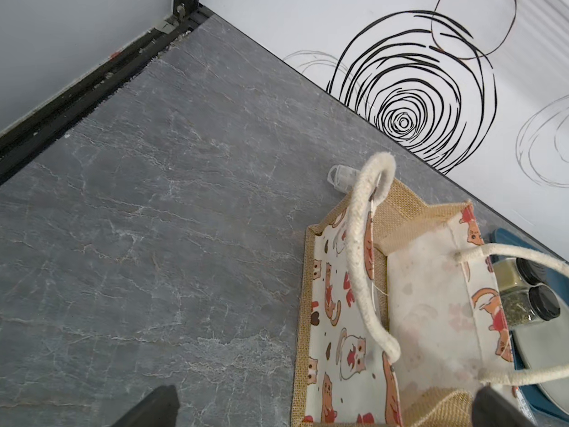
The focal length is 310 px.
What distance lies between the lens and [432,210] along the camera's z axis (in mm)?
296

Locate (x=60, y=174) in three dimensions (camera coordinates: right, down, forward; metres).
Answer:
(-0.213, -0.034, 0.331)

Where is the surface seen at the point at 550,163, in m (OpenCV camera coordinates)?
(0.517, -0.091, 0.535)

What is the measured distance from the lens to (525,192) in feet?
1.932

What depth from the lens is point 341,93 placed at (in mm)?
596

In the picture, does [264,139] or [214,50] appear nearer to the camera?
[264,139]

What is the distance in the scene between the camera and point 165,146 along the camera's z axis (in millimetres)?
388

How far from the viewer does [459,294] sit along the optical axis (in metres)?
0.306

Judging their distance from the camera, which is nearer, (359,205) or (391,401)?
(359,205)

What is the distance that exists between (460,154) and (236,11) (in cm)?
49.5

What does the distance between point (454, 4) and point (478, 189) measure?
1.146 ft

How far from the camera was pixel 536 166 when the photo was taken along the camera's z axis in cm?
54.7

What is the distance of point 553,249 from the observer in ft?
2.122

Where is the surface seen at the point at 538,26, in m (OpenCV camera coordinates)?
(0.380, -0.263, 0.419)

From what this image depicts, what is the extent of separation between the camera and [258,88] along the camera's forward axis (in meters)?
0.497

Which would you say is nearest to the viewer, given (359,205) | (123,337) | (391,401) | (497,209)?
(359,205)

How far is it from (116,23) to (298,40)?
277 millimetres

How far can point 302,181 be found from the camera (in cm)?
44.0

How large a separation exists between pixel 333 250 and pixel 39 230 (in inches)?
10.55

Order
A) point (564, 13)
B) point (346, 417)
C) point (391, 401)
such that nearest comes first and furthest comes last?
point (391, 401), point (346, 417), point (564, 13)

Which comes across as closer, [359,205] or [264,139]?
[359,205]

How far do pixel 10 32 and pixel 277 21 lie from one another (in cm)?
36.5

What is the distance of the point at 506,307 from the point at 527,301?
0.093 feet
